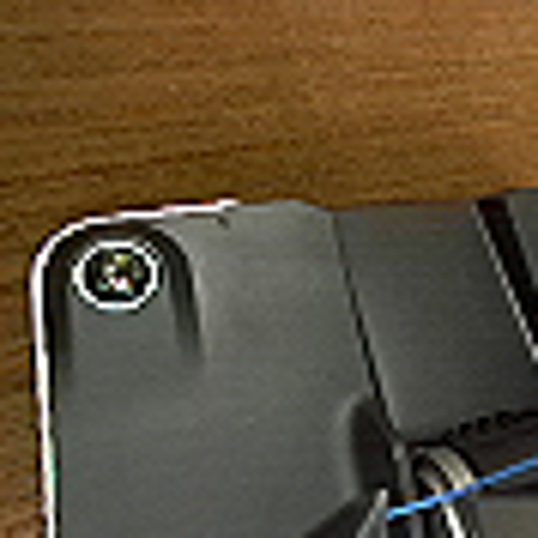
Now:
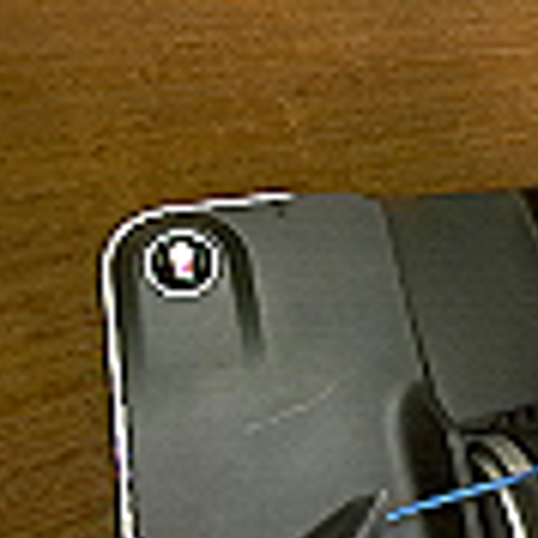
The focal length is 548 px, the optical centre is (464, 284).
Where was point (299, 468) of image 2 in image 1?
[240, 485]
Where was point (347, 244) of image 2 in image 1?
[294, 254]
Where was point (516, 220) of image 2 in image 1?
[468, 226]
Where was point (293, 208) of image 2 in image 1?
[236, 217]
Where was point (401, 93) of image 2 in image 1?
[356, 98]
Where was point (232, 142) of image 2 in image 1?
[177, 146]
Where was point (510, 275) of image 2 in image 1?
[463, 283]
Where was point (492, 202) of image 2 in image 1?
[446, 210]
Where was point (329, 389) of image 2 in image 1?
[273, 403]
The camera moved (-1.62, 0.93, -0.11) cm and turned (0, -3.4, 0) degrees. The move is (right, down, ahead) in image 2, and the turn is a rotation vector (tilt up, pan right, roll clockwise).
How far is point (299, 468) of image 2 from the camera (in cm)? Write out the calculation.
Same point in image 1: (240, 485)
Lens distortion: small
Without the rotation = (240, 485) rotated by (0, 3.4, 0) degrees = (277, 481)
Disparity in x = 277 - 299 = -22 px
Pixels from centre = 277 - 464 = -187 px
Depth = (focal length * move right - pixels from centre * move ahead) / disparity = (548 * (-1.62) - (-187) * (-0.11)) / (-22) = (-887.76 - 20.57) / (-22) = -908.33 / (-22) = 41.3 cm
